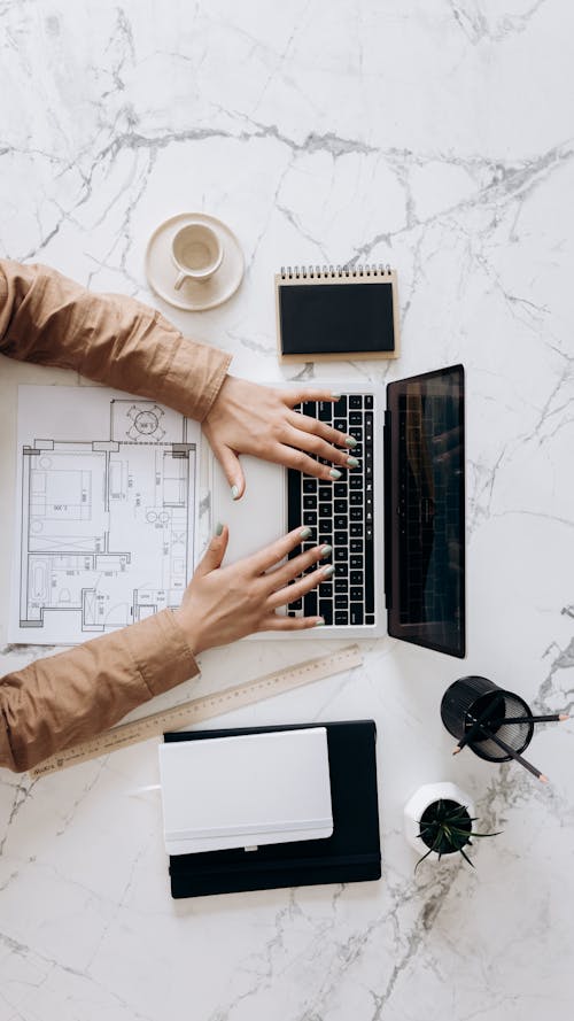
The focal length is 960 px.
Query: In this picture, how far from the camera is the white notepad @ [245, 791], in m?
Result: 1.124m.
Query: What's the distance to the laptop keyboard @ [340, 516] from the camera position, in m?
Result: 1.133m.
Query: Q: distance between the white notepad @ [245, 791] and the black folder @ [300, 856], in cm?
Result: 11.0cm.
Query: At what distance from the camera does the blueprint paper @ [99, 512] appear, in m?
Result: 1.146m.
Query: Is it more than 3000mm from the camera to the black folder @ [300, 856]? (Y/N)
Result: N.
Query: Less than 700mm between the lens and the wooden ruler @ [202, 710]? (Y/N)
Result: N.
